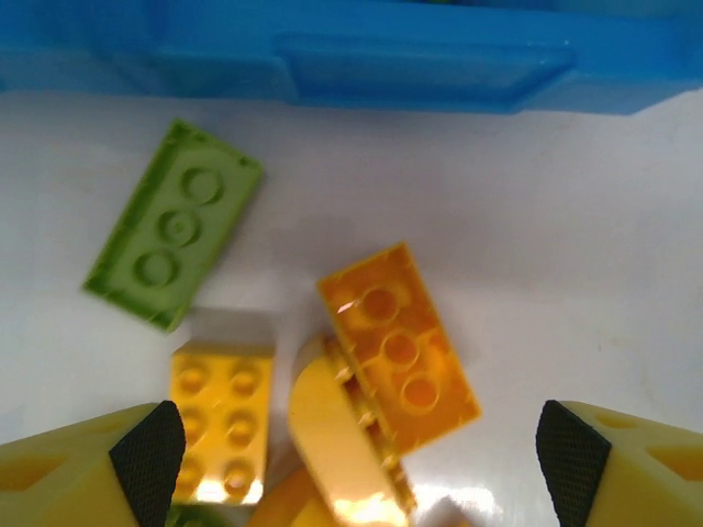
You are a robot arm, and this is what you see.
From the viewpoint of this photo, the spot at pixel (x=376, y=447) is 13.4 cm away.
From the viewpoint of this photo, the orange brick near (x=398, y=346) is 14.0 cm away.
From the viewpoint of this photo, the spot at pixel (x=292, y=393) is 12.7 cm away.
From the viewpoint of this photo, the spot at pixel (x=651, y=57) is 10.8 cm away.
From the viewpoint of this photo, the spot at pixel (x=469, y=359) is 16.5 cm away.
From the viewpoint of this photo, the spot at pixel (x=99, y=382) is 15.2 cm away.
